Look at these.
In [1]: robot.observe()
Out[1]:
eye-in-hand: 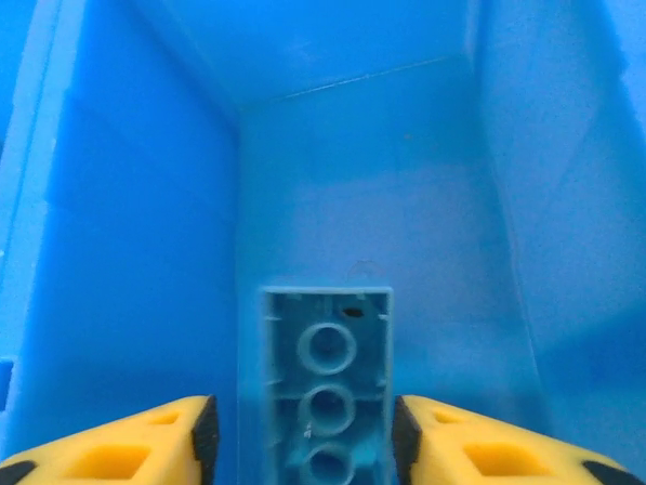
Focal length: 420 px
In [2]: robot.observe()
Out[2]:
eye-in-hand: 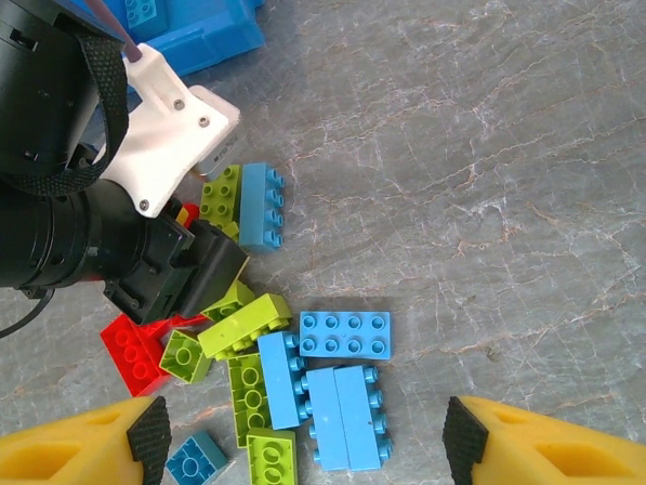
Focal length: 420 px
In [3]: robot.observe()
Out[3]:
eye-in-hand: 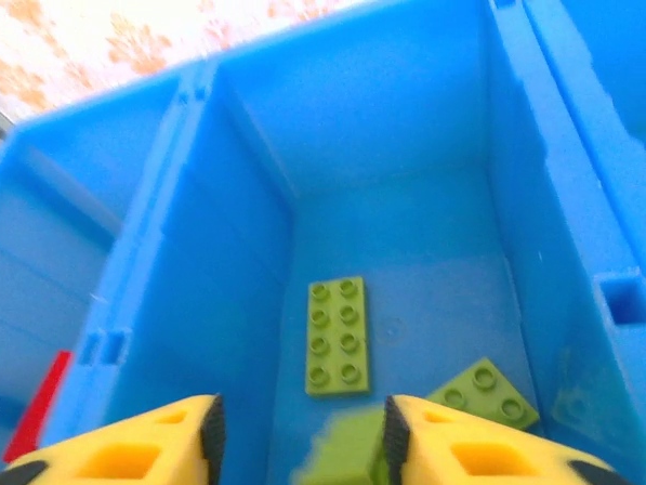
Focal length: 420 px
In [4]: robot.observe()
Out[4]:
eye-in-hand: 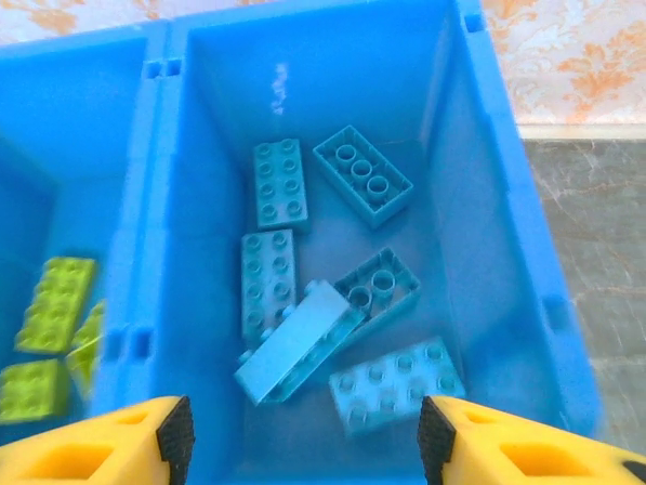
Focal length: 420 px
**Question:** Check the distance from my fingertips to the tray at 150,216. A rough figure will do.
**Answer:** About 11 cm.

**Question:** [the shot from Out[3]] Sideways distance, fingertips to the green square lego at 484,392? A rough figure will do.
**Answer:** 8 cm right.

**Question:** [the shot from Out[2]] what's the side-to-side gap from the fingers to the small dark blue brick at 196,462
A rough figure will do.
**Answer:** 8 cm left.

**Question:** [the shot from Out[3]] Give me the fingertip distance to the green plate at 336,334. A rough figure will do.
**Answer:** About 13 cm.

